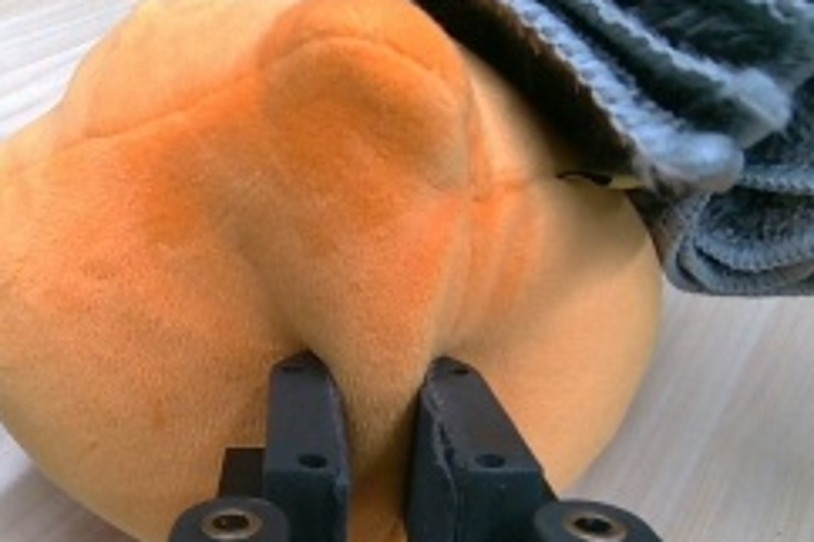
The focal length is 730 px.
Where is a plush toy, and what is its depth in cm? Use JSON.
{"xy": [267, 260], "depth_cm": 9.6}
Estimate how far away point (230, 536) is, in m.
0.069
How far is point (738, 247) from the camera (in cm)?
13.5
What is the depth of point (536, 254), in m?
0.105
